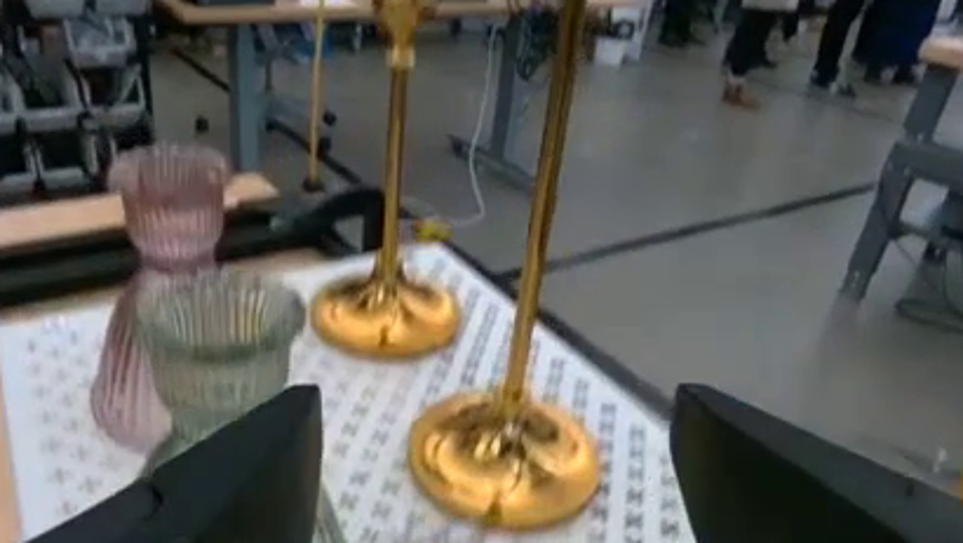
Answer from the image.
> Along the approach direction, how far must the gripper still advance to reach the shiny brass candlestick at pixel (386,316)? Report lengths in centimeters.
~20.0 centimeters
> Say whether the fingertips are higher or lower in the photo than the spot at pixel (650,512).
higher
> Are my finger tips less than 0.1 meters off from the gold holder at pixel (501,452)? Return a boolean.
false
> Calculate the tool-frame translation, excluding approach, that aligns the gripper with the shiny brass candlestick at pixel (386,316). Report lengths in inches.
1.0 inches to the left, 2.8 inches down
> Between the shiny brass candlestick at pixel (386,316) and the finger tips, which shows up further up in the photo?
the shiny brass candlestick at pixel (386,316)
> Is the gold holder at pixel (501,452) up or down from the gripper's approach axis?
down
